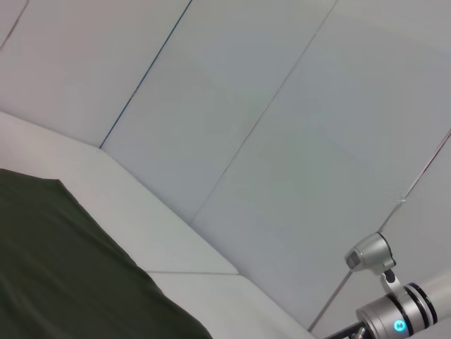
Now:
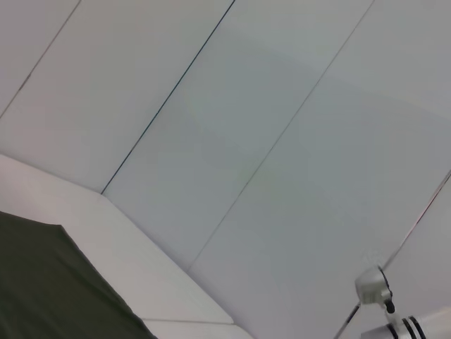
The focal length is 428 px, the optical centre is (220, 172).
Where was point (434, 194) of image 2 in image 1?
[443, 141]
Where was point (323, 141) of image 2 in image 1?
[328, 88]
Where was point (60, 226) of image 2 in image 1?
[58, 180]
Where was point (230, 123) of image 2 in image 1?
[231, 72]
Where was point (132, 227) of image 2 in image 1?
[133, 181]
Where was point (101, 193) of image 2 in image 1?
[100, 148]
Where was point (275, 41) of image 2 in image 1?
out of view
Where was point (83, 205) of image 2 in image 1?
[82, 160]
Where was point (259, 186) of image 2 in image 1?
[262, 137]
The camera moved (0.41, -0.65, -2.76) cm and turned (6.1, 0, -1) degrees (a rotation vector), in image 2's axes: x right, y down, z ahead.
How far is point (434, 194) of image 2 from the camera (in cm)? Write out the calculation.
Match in image 1: (443, 141)
Lens distortion: small
Corrected for the turn = (443, 141) rotated by (-6.1, 0, 1) degrees = (443, 191)
Parallax in x = 443 - 434 = 9 px, too small to triangulate
Estimated depth ~ 90.6 cm
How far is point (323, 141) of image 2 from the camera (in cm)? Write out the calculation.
Match in image 1: (328, 88)
Lens distortion: small
Corrected for the turn = (328, 88) rotated by (-6.1, 0, 1) degrees = (327, 136)
Parallax in y = 136 - 141 = -5 px, too small to triangulate
Estimated depth ~ 104.8 cm
